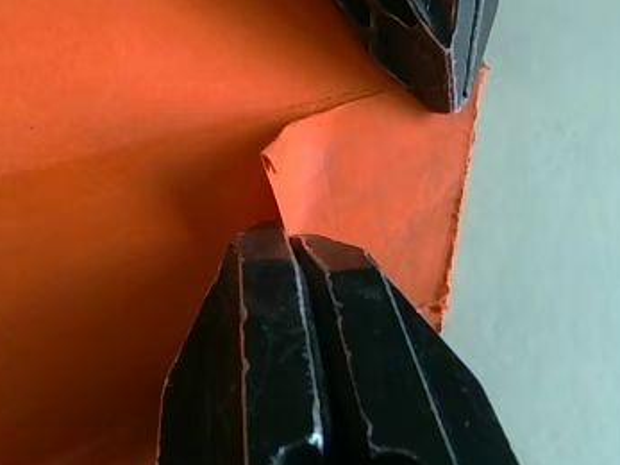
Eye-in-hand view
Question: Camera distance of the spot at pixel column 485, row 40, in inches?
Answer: 4.8 inches

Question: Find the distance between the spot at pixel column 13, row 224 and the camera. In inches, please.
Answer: 3.7 inches

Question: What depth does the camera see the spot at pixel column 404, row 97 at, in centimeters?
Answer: 12.9 centimeters

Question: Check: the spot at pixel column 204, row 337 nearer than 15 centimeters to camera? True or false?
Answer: True

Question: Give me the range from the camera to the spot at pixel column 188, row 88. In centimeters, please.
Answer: 11.2 centimeters

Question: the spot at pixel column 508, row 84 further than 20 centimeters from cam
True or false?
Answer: False

